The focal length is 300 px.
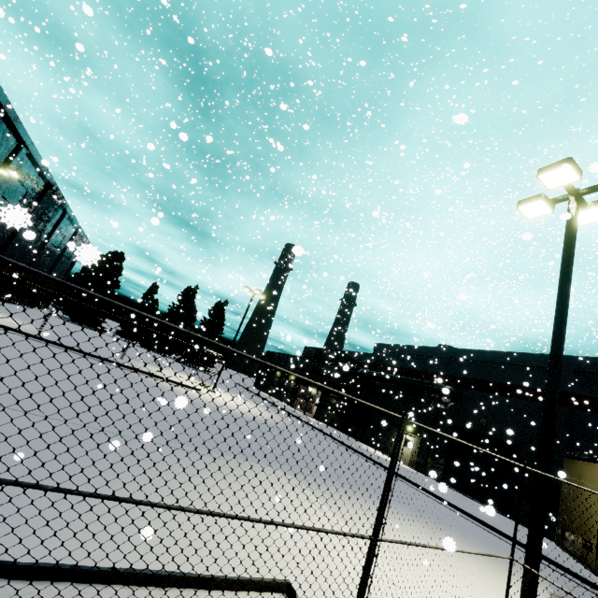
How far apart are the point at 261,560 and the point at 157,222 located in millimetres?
6468

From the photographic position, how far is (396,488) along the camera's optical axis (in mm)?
15992

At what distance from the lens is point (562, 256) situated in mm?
7316

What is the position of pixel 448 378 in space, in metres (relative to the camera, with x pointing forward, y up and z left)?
(26.69, -7.13, -13.39)

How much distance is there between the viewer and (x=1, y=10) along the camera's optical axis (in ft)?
15.7

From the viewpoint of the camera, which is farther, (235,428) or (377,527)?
(235,428)

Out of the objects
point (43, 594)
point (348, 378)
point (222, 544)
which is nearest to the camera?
point (43, 594)

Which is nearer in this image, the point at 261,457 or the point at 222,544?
the point at 222,544

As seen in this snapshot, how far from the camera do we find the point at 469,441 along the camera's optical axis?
76.5ft

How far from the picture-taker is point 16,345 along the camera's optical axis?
614 inches

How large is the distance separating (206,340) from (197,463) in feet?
21.2

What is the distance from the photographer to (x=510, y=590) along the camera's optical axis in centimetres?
819

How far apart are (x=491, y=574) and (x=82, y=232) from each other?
70.1 m

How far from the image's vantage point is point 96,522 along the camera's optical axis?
4.29 m

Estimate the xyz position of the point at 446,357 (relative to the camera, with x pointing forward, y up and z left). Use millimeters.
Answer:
(27562, -5383, -13566)

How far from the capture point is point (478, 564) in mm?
9273

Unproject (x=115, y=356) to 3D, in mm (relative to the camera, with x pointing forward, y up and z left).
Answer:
(24203, -4652, 14862)

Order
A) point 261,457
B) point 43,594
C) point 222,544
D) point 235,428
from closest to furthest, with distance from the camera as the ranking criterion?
point 43,594, point 222,544, point 261,457, point 235,428

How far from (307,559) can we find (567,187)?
33.9 feet

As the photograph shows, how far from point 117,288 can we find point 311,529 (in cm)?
6373

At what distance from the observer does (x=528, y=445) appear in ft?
65.4

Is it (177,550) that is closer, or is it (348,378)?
(177,550)

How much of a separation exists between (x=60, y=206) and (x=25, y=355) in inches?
1614
